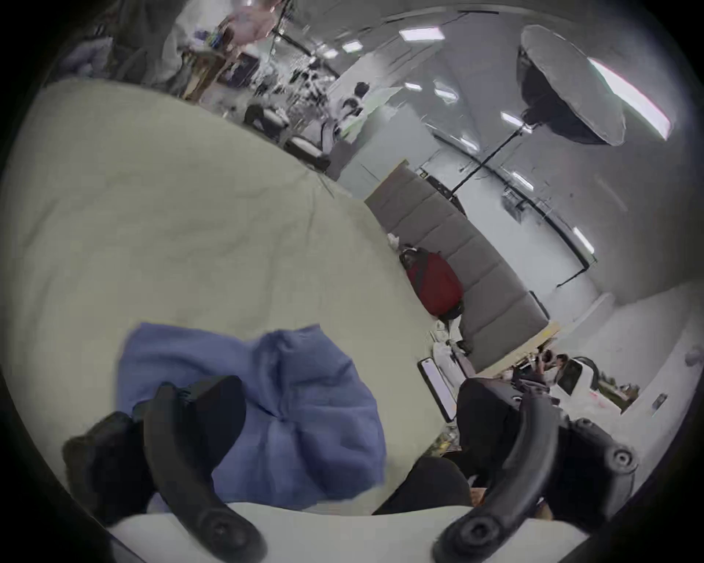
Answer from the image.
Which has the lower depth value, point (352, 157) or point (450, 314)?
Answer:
Point (450, 314)
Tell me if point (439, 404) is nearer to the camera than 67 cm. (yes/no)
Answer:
Yes
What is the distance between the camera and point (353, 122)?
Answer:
271.6 cm
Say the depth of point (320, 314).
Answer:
32.0 cm
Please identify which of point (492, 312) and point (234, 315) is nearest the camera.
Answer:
Point (234, 315)
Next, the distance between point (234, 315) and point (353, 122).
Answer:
361.8 cm
